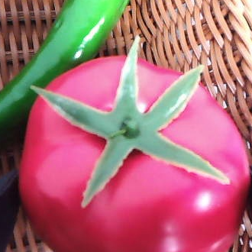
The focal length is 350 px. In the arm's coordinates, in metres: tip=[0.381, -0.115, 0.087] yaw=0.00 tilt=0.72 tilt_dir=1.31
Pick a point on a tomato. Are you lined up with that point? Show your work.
Tomato: pixel (133, 171)
Spot straight below the gripper: (137, 177)
Gap right in the picture ≈ -0.007 m
Gap up in the picture ≈ -0.001 m
Picture right, in the arm's axes = (cos(yaw), sin(yaw)) = (cos(0.00), sin(0.00)) = (1.000, 0.000)
Picture up, in the arm's axes = (-sin(yaw), cos(yaw)) = (0.000, 1.000)
Move = gap right × picture right + gap up × picture up = -0.007 × (1.000, 0.000) + (-0.001) × (0.000, 1.000) = (-0.007, -0.001) m
New position = tip + move = (0.381, -0.115) + (-0.007, -0.001) = (0.374, -0.116) m
Length of the move = √((-0.007)² + (-0.001)²) = 0.007 m
Lined up (within 0.02 m)? 0.007 < 0.02, so yes
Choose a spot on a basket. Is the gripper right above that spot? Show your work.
Basket: pixel (213, 11)
Spot straight below the gripper: (137, 177)
Gap right in the picture ≈ 0.036 m
Gap up in the picture ≈ 0.073 m
Picture right, in the arm's axes = (cos(yaw), sin(yaw)) = (cos(0.00), sin(0.00)) = (1.000, 0.000)
Picture up, in the arm's axes = (-sin(yaw), cos(yaw)) = (0.000, 1.000)
Move = gap right × picture right + gap up × picture up = 0.036 × (1.000, 0.000) + 0.073 × (0.000, 1.000) = (0.036, 0.073) m
New position = tip + move = (0.381, -0.115) + (0.036, 0.073) = (0.417, -0.042) m
Length of the move = √(0.036² + 0.073²) = 0.081 m
Lined up (within 0.02 m)? 0.081 ≥ 0.02, so no
